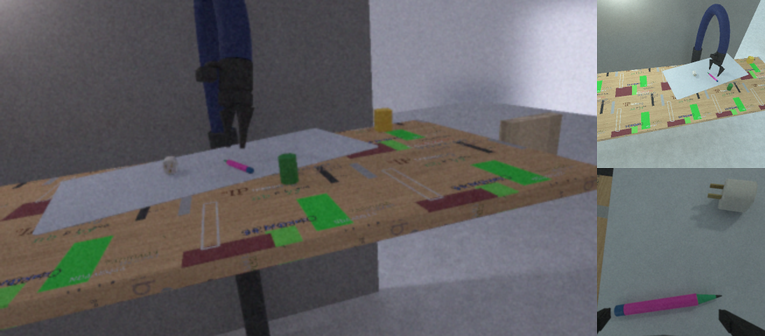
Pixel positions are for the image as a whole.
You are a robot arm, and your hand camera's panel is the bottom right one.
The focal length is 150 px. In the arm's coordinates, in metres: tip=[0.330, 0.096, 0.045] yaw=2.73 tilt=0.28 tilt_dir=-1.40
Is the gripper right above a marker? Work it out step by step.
Marker: at (662, 304)
Going straight down, the gripper lands at: (668, 307)
Gap right in the picture: about -0.007 m
Gap up in the picture: about 0.003 m
Picture right, in the arm's axes = (cos(yaw), sin(yaw)) = (cos(2.73), sin(2.73)) = (-0.916, 0.400)
Picture up, in the arm's axes = (-sin(yaw), cos(yaw)) = (-0.400, -0.916)
Move = gap right * picture right + gap up * picture up = -0.007 * (-0.916, 0.400) + 0.003 * (-0.400, -0.916) = (0.005, -0.006) m
Target = tip + move = (0.330, 0.096) + (0.005, -0.006) = (0.335, 0.090) m
Distance to move = sqrt(0.005^2 + (-0.006)^2) = 0.008 m
Lined up (within 0.02 m)? 0.008 < 0.02, so yes
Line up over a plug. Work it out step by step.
Plug: at (735, 194)
Going straight down, the gripper lands at: (668, 307)
Gap right in the picture: about 0.073 m
Gap up in the picture: about 0.119 m
Picture right, in the arm's axes = (cos(yaw), sin(yaw)) = (cos(2.73), sin(2.73)) = (-0.916, 0.400)
Picture up, in the arm's axes = (-sin(yaw), cos(yaw)) = (-0.400, -0.916)
Move = gap right * picture right + gap up * picture up = 0.073 * (-0.916, 0.400) + 0.119 * (-0.400, -0.916) = (-0.114, -0.080) m
Target = tip + move = (0.330, 0.096) + (-0.114, -0.080) = (0.216, 0.016) m
Distance to move = sqrt((-0.114)^2 + (-0.080)^2) = 0.139 m
Already lined up (within 0.02 m)? 0.139 >= 0.02, so no
